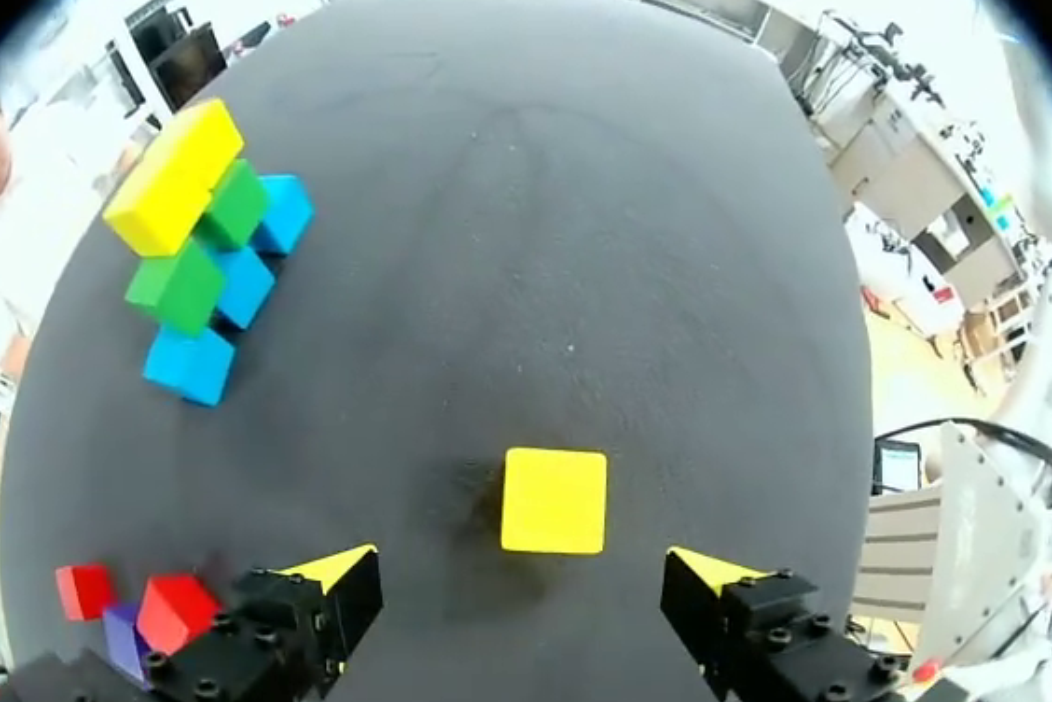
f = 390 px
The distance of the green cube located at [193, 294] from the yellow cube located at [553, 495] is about 15.2 centimeters.
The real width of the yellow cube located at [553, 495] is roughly 3.0 centimeters.
